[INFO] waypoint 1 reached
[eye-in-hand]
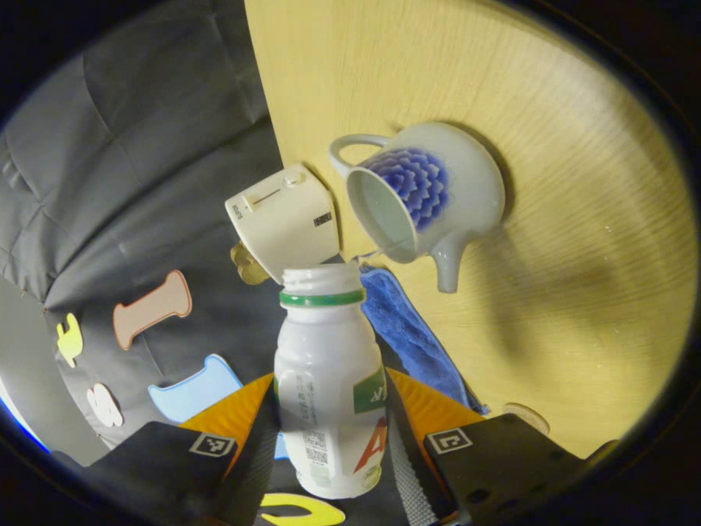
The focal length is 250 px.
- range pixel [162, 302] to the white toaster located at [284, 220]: 0.473 m
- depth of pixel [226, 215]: 0.609 m
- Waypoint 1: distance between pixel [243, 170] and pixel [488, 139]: 0.651 m
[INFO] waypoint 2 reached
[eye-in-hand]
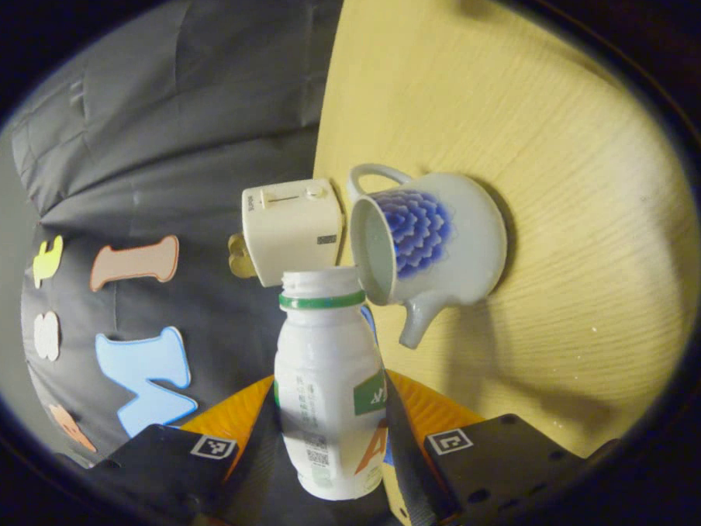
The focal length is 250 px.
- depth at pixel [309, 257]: 0.414 m
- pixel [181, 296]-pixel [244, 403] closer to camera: Pixel [244, 403]
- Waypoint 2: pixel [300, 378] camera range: 0.096 m
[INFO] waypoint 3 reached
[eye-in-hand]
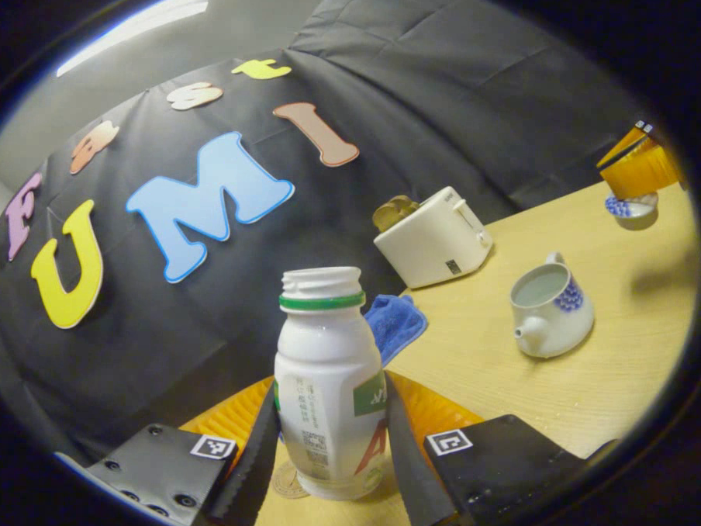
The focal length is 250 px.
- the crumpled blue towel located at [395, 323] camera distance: 0.419 m
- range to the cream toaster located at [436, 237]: 0.436 m
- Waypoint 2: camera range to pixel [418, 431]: 0.074 m
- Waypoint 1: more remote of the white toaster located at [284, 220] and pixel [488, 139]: The white toaster located at [284, 220]
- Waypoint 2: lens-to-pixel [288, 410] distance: 0.097 m
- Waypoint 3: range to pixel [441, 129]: 0.658 m
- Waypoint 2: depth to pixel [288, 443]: 0.096 m
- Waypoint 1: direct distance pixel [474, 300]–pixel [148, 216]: 0.805 m
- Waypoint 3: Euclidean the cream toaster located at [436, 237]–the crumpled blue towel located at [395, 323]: 0.191 m
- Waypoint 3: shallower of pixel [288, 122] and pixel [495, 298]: Pixel [495, 298]
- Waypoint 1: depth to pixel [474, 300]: 0.238 m
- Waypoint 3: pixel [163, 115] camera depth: 0.482 m
